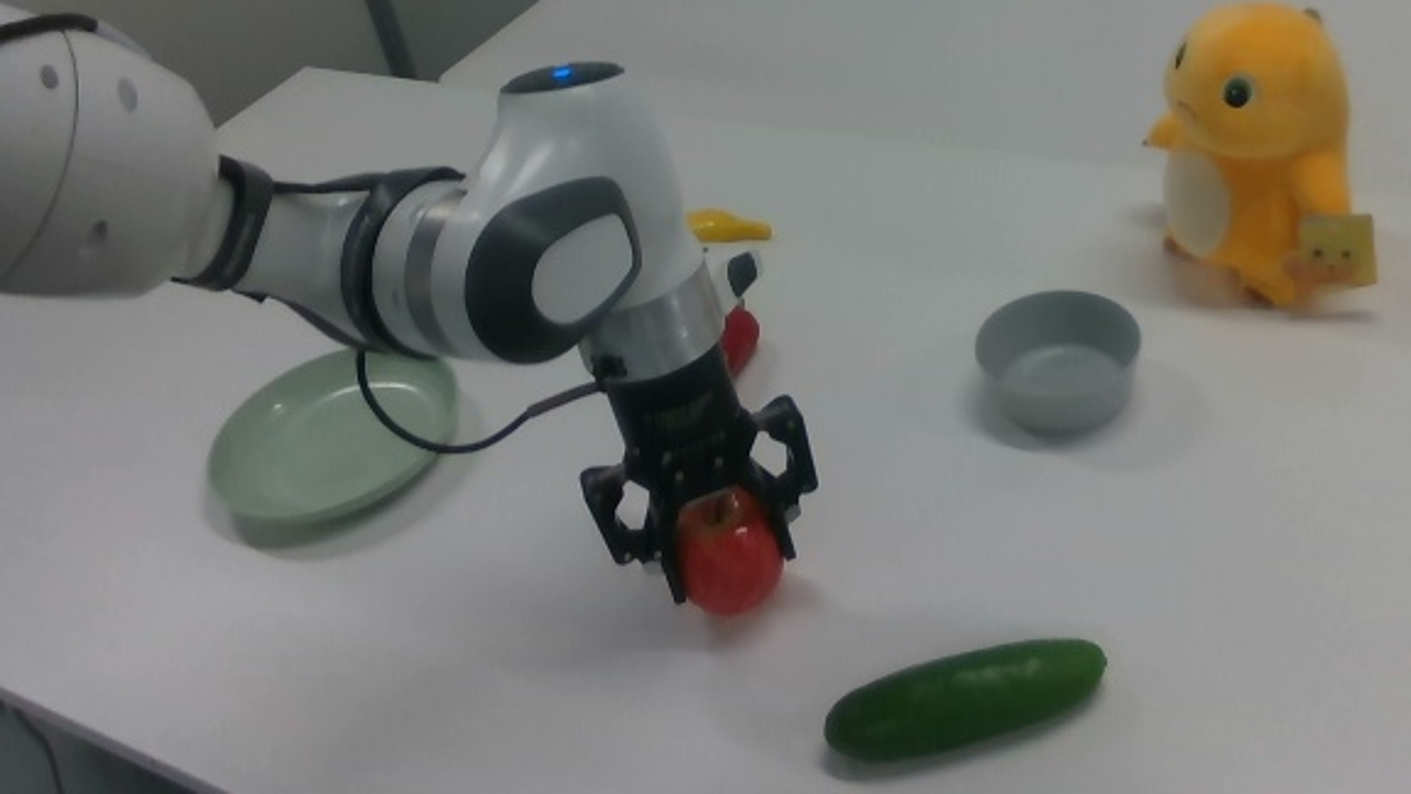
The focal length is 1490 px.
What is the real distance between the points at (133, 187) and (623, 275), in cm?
27.3
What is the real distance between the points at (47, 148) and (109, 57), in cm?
4.9
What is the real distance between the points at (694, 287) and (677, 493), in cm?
14.1
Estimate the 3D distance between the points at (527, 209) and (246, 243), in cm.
14.1
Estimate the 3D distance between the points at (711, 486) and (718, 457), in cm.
2.6
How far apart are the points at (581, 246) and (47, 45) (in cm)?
27.6
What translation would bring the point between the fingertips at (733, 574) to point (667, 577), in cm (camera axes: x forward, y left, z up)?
-2.0, 4.1, 0.4
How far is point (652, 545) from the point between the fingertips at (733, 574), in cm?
6.7
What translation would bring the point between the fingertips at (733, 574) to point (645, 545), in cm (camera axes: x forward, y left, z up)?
-3.2, 5.3, 2.6
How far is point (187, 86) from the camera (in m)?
0.606
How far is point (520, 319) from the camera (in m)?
0.735
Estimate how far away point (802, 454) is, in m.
0.920
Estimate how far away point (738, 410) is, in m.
0.901
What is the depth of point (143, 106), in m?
0.571
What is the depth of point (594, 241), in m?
0.759
